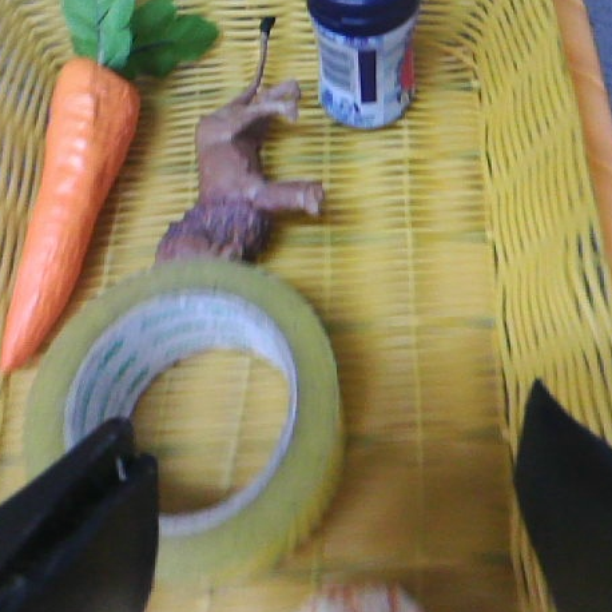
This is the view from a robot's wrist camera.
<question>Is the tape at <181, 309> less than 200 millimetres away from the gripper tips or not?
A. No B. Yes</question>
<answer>B</answer>
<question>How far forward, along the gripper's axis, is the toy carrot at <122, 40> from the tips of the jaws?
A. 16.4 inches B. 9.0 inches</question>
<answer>B</answer>
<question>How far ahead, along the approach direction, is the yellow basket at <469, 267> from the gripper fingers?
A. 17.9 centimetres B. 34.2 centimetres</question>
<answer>A</answer>
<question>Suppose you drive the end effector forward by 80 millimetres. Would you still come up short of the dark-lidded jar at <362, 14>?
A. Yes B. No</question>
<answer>A</answer>
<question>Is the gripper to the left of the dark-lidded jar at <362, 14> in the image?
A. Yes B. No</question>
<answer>A</answer>
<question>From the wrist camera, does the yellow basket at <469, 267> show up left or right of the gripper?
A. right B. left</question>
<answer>A</answer>
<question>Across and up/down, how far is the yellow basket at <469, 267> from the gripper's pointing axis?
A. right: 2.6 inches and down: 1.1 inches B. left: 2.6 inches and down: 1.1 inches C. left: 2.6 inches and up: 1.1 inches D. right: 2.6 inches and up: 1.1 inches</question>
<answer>A</answer>
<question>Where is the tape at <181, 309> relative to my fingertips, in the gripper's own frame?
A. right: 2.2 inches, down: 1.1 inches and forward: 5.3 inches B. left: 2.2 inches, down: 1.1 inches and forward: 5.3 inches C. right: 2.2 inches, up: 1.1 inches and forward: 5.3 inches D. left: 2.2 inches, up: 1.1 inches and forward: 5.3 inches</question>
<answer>B</answer>
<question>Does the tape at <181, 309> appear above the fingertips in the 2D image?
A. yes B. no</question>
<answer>A</answer>
